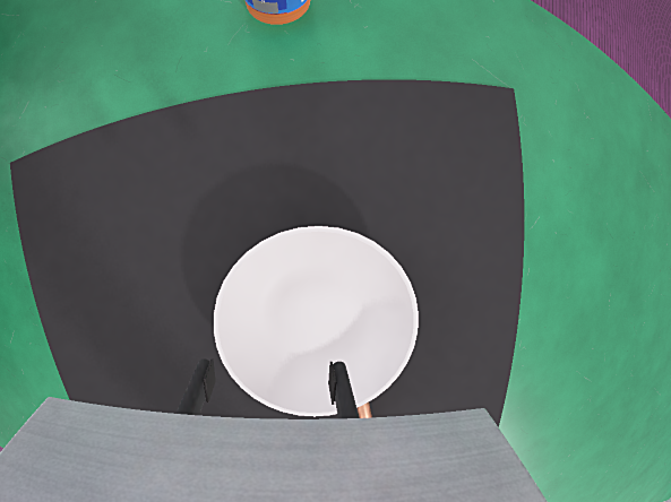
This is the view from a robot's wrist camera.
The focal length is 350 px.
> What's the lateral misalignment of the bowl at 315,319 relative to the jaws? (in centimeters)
Approximately 2.4 cm right.
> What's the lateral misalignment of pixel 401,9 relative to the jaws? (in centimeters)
Approximately 8.4 cm right.
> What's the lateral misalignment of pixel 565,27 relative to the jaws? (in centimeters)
Approximately 23.8 cm right.
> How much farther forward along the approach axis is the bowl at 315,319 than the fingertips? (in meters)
That'd be 0.096 m.
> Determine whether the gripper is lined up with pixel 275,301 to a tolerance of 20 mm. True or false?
True.
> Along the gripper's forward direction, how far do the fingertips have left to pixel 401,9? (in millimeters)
111 mm along the approach axis.
